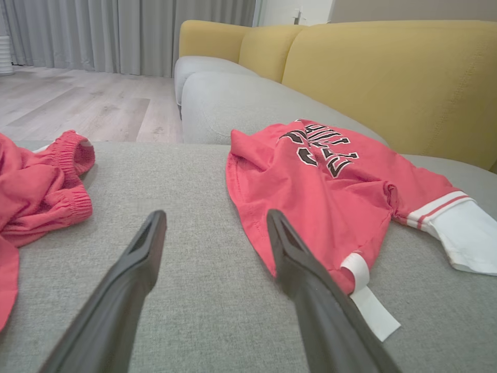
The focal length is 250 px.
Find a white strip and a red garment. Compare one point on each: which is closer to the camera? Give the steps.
White strip: at (383, 324), depth ≈ 17.5 cm
Red garment: at (310, 170), depth ≈ 30.2 cm
Compare the depths: 17.5 < 30.2
Answer: white strip
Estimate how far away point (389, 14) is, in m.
1.167
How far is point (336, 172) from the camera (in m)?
0.331
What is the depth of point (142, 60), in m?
3.264
